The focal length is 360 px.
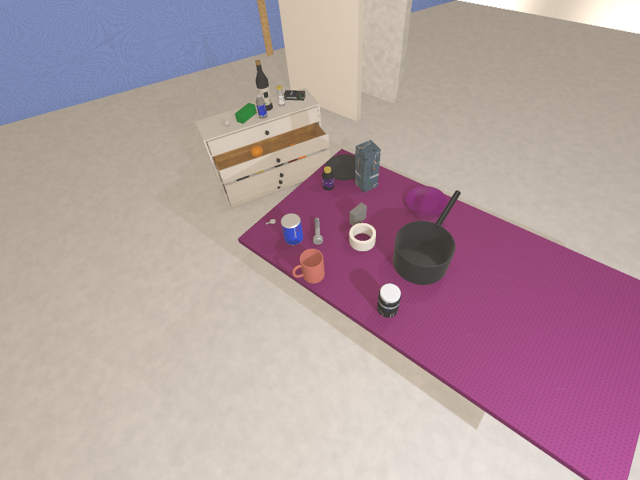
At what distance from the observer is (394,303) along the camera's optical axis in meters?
1.106

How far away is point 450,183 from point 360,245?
158.1 centimetres

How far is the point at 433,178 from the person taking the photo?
266.1 centimetres

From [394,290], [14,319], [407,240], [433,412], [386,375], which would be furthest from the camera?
[14,319]

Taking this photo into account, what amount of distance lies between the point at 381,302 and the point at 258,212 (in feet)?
5.331

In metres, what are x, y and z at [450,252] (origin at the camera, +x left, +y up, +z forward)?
(-0.456, -0.043, 1.246)

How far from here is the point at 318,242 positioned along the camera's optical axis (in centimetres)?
137.8

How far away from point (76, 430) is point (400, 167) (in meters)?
2.555

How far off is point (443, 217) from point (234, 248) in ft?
4.931

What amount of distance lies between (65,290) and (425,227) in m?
2.243

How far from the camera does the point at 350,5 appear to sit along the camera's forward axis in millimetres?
2496

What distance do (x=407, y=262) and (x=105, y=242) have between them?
7.263 feet

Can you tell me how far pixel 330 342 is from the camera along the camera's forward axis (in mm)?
1932

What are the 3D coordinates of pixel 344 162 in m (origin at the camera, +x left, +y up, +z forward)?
(-0.115, 0.366, 1.676)

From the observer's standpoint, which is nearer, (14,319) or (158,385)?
(158,385)

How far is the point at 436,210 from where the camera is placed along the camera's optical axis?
1.442 m

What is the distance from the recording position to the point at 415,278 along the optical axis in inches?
48.32

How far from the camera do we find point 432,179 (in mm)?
2656

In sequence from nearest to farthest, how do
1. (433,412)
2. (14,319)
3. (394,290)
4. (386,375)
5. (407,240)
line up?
1. (394,290)
2. (407,240)
3. (433,412)
4. (386,375)
5. (14,319)

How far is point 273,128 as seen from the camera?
89.77 inches

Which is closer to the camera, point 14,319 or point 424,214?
point 424,214

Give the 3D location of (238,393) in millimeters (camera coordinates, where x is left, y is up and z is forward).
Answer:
(413, -772, 1798)
